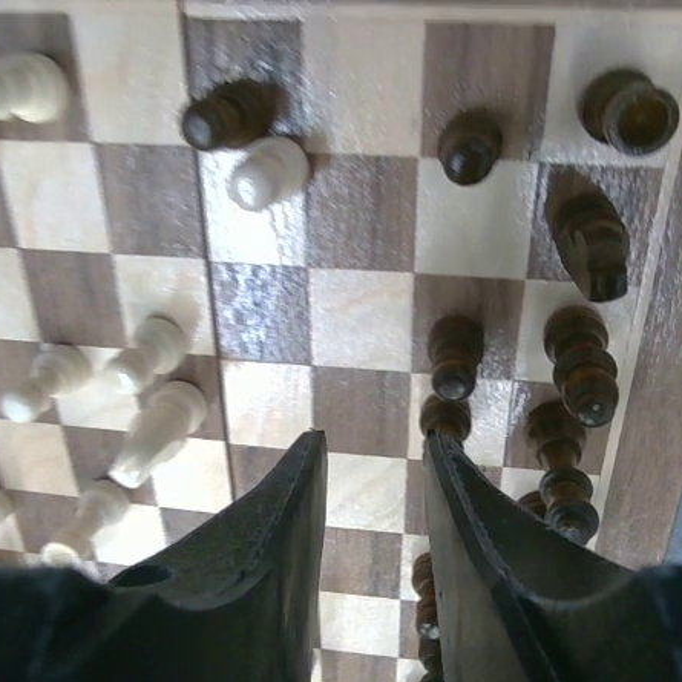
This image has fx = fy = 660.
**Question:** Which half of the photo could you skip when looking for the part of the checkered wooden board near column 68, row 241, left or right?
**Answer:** right

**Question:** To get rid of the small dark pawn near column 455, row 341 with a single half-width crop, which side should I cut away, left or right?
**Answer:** right

